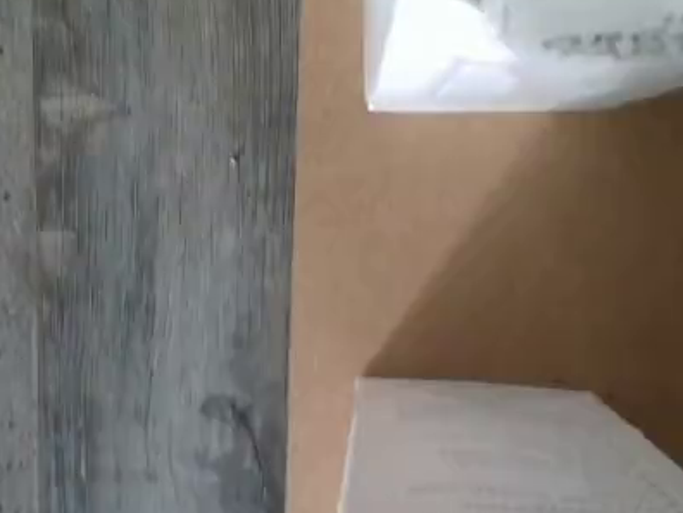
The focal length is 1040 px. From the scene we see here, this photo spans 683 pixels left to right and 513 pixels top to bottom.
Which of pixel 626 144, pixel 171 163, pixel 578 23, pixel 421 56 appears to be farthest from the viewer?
pixel 171 163

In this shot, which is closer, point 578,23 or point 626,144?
point 578,23

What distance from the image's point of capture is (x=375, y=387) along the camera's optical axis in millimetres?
272

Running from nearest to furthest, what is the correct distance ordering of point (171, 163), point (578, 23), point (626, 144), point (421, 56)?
point (578, 23), point (421, 56), point (626, 144), point (171, 163)

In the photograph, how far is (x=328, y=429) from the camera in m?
0.289

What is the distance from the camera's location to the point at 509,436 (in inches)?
8.67

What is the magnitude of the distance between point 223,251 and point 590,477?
19.3cm

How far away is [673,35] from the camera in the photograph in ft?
0.388

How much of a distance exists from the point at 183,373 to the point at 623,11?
273mm

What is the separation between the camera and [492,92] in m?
0.214

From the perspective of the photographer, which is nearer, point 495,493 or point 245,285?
point 495,493

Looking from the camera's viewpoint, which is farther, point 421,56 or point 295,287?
point 295,287

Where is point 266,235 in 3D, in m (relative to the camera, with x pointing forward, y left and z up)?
(0.357, 0.026, 0.007)

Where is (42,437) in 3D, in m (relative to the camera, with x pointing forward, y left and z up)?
(0.361, 0.105, -0.063)

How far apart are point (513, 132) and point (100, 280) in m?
0.155

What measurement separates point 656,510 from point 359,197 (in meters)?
0.137

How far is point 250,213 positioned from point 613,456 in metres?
0.180

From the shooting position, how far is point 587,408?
262 millimetres

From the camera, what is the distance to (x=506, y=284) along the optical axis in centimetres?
28.6

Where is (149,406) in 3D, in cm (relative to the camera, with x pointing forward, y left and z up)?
(36.1, 6.7, -5.2)

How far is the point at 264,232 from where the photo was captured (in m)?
0.357

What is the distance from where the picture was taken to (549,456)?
0.204 m

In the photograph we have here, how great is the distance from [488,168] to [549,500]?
130 millimetres
